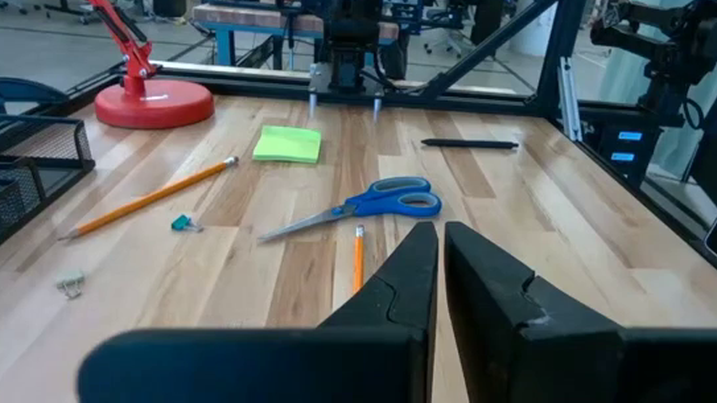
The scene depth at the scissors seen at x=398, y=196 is 17.7 inches.
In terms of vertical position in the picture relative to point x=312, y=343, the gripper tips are further up.
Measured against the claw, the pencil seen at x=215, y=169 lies left.
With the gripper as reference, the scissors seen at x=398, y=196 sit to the left.
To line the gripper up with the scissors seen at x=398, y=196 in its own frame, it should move 0.9 inches to the left and 4.9 inches down.
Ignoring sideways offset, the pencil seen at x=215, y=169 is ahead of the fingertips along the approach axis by 13.5 inches.
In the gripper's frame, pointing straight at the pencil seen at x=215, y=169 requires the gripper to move down.
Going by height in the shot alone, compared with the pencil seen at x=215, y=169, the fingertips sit lower.
